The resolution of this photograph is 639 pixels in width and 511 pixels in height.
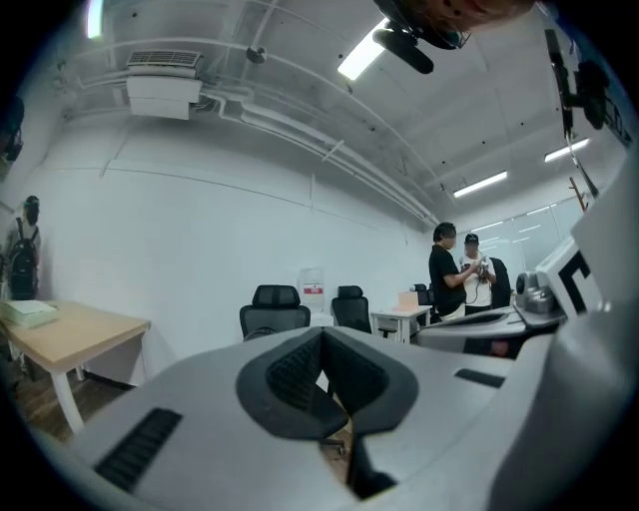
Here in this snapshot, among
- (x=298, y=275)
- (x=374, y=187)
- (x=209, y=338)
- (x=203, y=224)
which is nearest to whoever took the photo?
(x=209, y=338)

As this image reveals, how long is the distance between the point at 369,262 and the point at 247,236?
1.714 meters

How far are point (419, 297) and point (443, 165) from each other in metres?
3.016

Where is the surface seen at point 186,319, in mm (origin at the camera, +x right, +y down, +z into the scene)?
(-1066, 513, 909)

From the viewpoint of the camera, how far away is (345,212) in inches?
84.50

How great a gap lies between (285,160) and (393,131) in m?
1.427

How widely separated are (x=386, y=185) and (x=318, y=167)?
3.708ft

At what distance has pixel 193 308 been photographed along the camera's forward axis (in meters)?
0.960

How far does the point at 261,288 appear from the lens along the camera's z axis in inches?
39.87

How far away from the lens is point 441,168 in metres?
2.604

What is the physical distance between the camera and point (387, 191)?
88.58 inches

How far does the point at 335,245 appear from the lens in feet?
6.259

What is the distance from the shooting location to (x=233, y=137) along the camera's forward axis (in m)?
1.391

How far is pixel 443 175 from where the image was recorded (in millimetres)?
2611

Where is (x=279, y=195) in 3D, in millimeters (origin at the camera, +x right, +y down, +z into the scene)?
(-465, -683, 1599)

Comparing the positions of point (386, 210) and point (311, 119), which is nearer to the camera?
point (311, 119)

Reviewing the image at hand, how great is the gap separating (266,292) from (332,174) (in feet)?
6.601

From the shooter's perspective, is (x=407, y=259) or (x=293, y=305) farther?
(x=407, y=259)

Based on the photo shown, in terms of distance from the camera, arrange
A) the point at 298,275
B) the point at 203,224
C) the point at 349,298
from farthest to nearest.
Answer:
the point at 349,298
the point at 298,275
the point at 203,224

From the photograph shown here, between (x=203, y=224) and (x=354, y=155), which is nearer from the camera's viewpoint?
(x=203, y=224)

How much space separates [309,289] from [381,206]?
2.320 m

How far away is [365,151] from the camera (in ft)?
7.749

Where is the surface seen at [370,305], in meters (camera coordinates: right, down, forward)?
(0.735, 0.735, 2.067)
